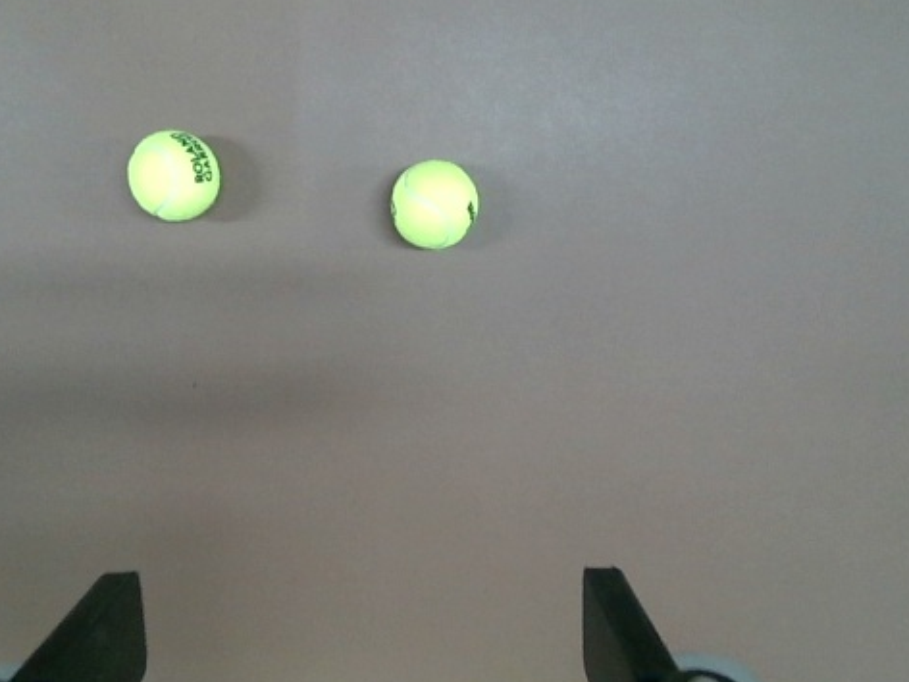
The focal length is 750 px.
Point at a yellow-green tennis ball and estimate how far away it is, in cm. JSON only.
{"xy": [174, 168], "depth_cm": 54.2}
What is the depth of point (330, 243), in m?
0.618
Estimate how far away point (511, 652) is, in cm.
69.1
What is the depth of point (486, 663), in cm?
69.3
